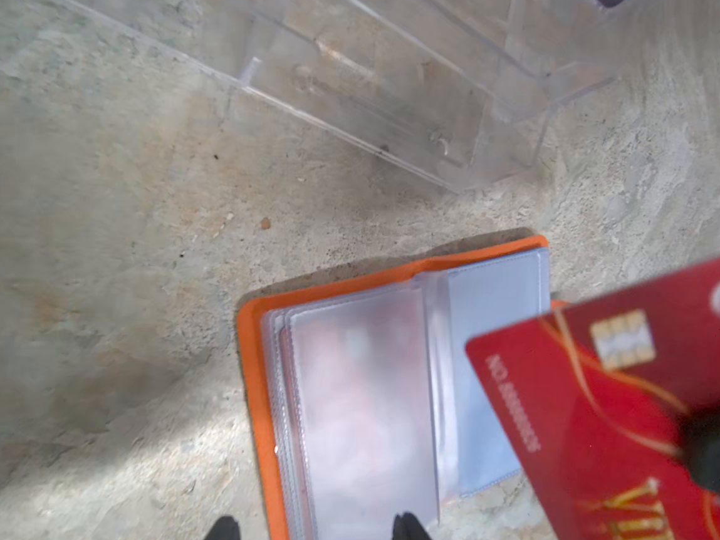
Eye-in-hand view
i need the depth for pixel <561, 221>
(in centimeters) 21.9 cm
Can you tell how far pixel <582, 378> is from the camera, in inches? 3.6 in
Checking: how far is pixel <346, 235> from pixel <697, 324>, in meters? 0.101 m
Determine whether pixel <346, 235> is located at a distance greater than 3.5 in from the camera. Yes
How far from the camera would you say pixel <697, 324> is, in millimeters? 84 mm
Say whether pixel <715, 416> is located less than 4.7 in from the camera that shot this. Yes
